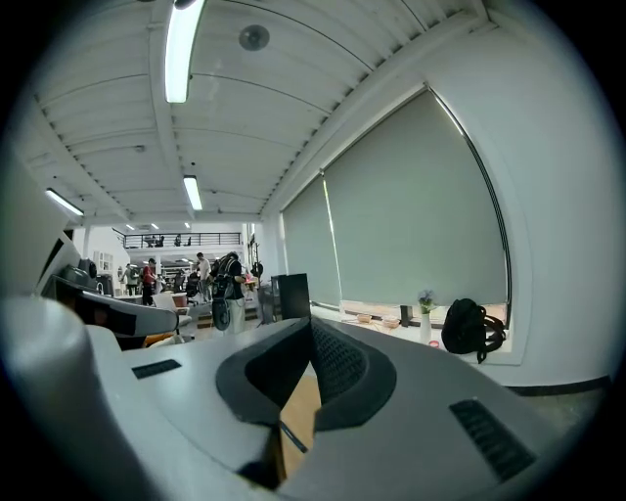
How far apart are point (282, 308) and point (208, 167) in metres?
2.430

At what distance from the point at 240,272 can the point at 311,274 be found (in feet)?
3.815

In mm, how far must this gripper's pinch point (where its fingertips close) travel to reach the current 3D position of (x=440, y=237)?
1314

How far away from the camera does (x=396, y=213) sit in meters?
1.254

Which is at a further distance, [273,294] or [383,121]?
[273,294]

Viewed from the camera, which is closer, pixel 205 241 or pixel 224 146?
pixel 224 146

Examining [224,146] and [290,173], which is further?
[290,173]

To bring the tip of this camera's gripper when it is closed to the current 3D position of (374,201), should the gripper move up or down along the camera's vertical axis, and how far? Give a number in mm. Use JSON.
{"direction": "up", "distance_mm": 547}

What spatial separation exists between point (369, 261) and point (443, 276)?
745 millimetres

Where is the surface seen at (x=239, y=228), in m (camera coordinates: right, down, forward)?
(-3.135, -0.831, 5.811)

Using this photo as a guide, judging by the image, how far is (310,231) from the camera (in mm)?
2488

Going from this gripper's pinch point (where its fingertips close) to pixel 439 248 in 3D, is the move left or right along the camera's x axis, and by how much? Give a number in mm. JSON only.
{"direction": "right", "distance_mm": 998}

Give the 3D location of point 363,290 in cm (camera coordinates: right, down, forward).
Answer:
(57.0, 48.1, 161.2)

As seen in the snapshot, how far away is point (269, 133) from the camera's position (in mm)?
1614

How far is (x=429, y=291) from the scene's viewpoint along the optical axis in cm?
96.0

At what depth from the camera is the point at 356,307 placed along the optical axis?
5.892ft

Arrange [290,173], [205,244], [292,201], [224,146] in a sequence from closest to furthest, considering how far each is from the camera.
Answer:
[224,146] → [290,173] → [292,201] → [205,244]

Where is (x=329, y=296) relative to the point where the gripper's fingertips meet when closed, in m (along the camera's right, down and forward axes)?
(0.238, 0.661, 2.033)

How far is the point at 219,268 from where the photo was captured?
197.8cm

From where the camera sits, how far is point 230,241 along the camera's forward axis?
5.548 m

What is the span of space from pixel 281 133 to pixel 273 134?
105 millimetres

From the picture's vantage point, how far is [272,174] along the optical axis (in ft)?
8.327

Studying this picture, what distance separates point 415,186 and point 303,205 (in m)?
1.917

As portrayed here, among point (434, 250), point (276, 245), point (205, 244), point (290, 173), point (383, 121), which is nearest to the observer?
point (434, 250)

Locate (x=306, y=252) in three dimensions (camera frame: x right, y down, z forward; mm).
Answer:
(-126, 85, 2638)

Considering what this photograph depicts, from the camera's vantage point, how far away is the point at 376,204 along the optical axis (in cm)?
142.8

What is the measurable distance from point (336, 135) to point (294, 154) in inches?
31.12
